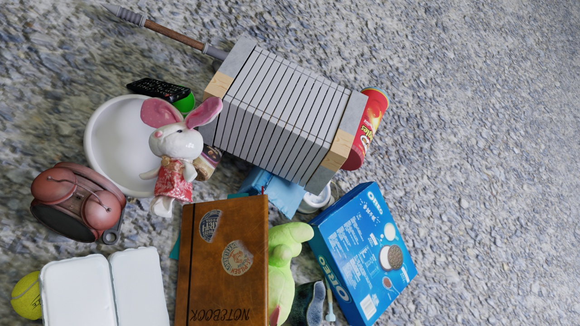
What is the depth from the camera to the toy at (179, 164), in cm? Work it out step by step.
Opposite edges: (166, 101), (166, 217)
Physical span across the view: about 18.1 cm
Span in pixels = 217 - 101 = 116 px
Focal length: about 420 px
Depth = focal length * physical span / span in pixels = 420 * 18.1 / 116 = 65.5 cm
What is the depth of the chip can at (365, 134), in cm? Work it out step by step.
Opposite edges: (375, 87), (354, 170)
Physical span across the view: about 20.5 cm
Span in pixels = sqrt((375 - 354)^2 + (170 - 87)^2) = 86 px
Depth = focal length * physical span / span in pixels = 420 * 20.5 / 86 = 100.1 cm
